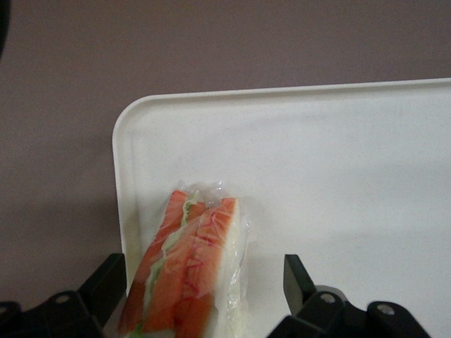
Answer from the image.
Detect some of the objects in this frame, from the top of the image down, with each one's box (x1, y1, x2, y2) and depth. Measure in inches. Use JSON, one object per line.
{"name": "white tray", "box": [113, 79, 451, 338], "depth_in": 8.9}
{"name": "plastic wrapped sandwich", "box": [118, 190, 247, 338], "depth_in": 5.4}

